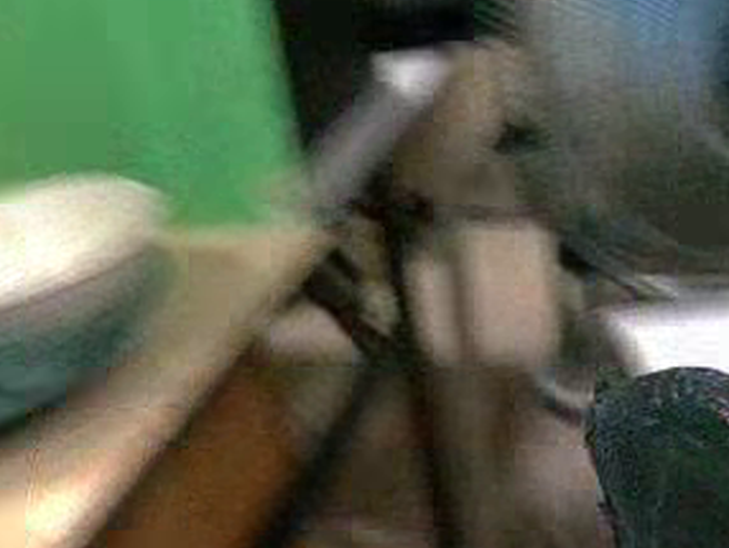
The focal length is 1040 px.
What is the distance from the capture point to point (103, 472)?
0.455 metres

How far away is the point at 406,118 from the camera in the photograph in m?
0.907

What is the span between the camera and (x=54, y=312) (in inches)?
18.88

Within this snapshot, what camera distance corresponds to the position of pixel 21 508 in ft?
1.439

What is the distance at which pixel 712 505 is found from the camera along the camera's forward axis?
0.086m

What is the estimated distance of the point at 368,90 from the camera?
36.04 inches
